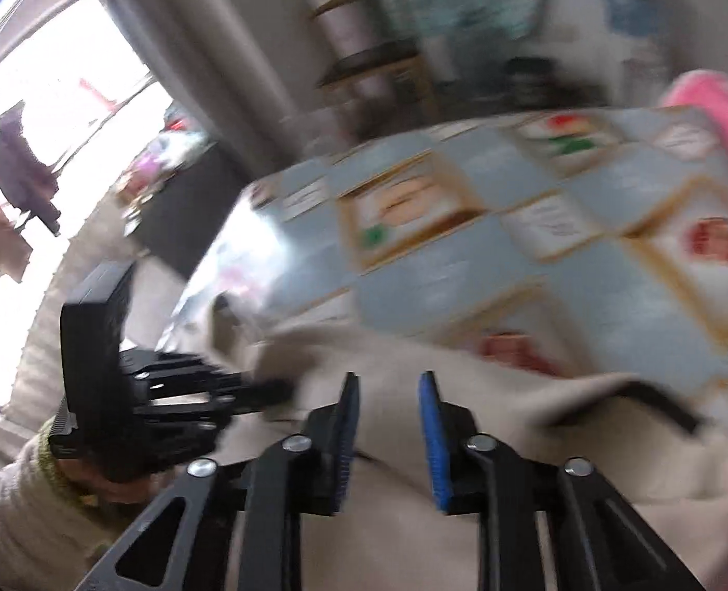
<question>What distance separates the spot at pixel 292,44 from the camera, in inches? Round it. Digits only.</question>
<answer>46</answer>
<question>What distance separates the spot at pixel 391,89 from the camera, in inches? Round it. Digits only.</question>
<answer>55</answer>
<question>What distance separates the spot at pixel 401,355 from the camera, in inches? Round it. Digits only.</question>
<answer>8</answer>
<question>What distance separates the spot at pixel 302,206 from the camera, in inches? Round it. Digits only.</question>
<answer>15</answer>
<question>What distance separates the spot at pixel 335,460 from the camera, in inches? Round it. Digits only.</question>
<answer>3</answer>
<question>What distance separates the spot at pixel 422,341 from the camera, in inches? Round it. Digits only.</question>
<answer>8</answer>
